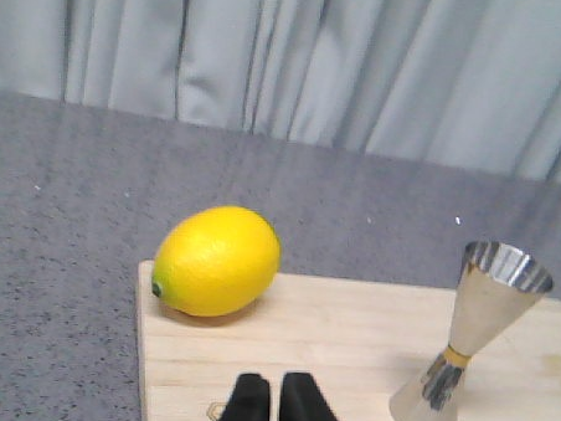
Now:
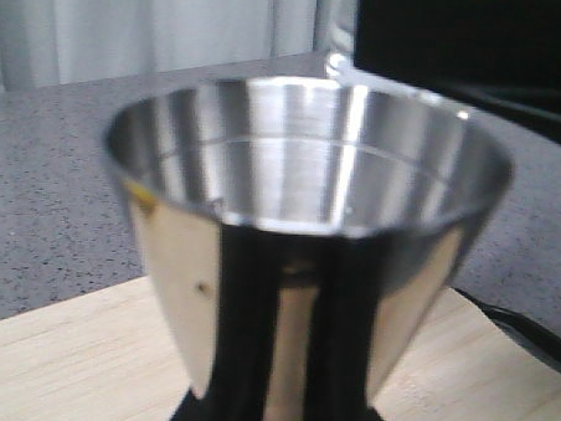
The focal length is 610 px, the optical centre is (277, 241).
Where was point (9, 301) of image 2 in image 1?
[353, 274]
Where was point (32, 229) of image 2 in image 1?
[360, 239]
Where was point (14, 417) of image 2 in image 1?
[377, 327]
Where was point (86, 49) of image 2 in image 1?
[391, 133]
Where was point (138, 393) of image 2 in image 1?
[436, 342]
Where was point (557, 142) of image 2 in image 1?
moved
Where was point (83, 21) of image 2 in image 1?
[398, 116]
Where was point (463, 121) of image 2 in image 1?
moved
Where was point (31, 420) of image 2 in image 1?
[385, 332]
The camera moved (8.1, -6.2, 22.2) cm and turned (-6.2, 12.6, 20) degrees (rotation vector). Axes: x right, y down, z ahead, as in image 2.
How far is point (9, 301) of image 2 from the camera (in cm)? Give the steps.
In image 1: (353, 274)
Lens distortion: small
Corrected for the turn = (353, 274) rotated by (6.2, -12.6, -20) degrees = (216, 204)
Parallax in x = 216 − 9 = 207 px
Pixels from centre = 216 − 277 = -61 px
Depth = (focal length × move right − pixels from centre × move ahead) ÷ parallax = (610 × 8.1 − (-61) × 22.2) ÷ 207 = (4941 − (-1354.2)) ÷ 207 = 6295.2 ÷ 207 = 30.4 cm
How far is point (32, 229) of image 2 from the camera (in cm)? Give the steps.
In image 1: (360, 239)
Lens distortion: small
Corrected for the turn = (360, 239) rotated by (6.2, -12.6, -20) degrees = (211, 169)
Parallax in x = 211 − 32 = 179 px
Pixels from centre = 211 − 277 = -66 px
Depth = (focal length × move right − pixels from centre × move ahead) ÷ parallax = (610 × 8.1 − (-66) × 22.2) ÷ 179 = (4941 − (-1465.2)) ÷ 179 = 6406.2 ÷ 179 = 35.8 cm
